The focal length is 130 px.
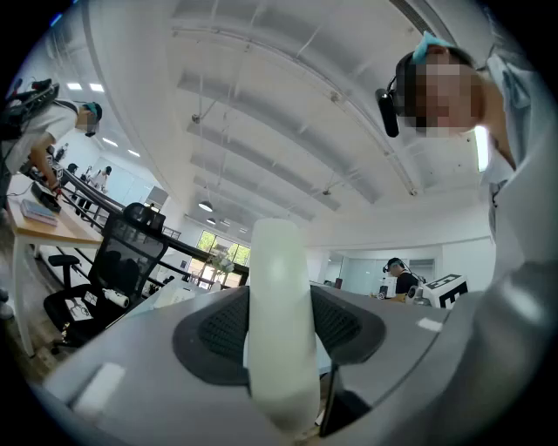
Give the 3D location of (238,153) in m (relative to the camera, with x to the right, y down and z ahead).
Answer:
(-1.119, -1.883, 3.342)

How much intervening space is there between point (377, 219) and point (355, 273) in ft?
8.61

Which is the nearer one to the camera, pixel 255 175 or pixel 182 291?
pixel 182 291

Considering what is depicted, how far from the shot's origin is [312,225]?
536.1cm

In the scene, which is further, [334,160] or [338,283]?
[338,283]

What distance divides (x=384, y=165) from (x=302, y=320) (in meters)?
3.29

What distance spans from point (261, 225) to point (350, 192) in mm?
3967

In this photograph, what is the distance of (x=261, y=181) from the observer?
4.40m

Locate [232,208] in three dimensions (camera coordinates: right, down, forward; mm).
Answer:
(-2215, -618, 6075)

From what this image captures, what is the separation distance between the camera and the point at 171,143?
2.76 meters

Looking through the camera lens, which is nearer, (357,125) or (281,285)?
(281,285)

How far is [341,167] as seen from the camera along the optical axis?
108.61 inches

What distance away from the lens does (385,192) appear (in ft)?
9.26

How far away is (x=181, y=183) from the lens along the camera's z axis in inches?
172.36

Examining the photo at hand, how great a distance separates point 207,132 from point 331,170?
3.48m

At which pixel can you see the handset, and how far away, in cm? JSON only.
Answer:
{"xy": [280, 331], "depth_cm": 7.2}

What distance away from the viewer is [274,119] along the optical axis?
7.370 ft

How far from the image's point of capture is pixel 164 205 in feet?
13.23
